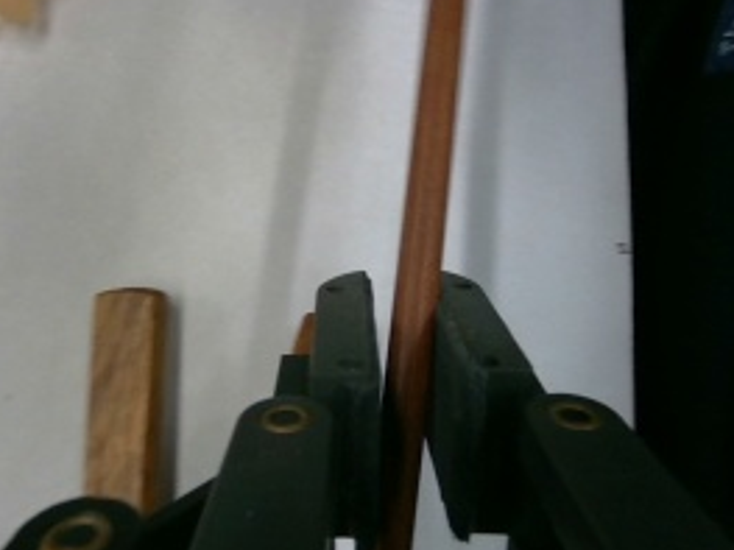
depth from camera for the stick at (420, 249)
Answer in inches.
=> 3.5
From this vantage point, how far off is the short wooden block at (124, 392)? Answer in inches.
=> 5.0
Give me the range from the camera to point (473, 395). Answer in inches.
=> 3.0
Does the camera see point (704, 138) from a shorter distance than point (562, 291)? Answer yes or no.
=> No
